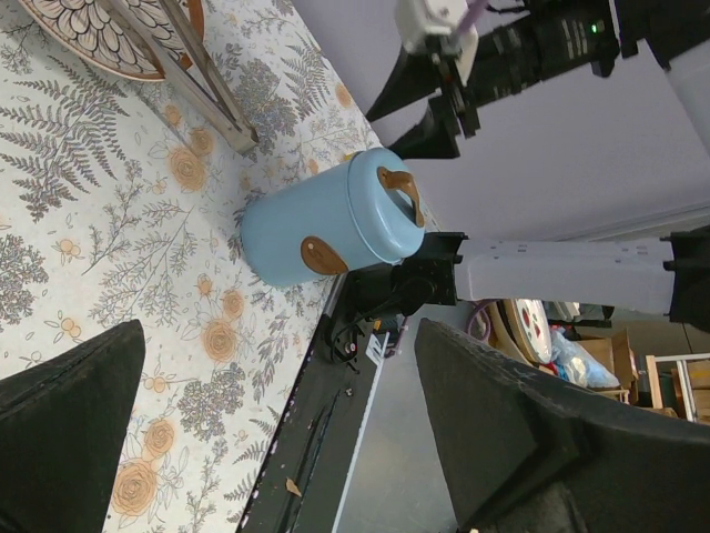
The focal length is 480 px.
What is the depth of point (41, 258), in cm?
35.1
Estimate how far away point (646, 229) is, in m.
0.76
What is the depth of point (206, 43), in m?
0.54
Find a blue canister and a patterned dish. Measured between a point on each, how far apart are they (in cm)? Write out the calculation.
Blue canister: at (333, 227), depth ~ 43.2 cm
Patterned dish: at (94, 36), depth ~ 41.6 cm
Offset in the image plane ~ 26.8 cm
Depth offset = 43.2 - 41.6 = 1.6 cm
Straight-line distance = sqrt(offset in the image plane**2 + depth offset**2) = sqrt(26.8**2 + 1.6**2) = 26.8 cm
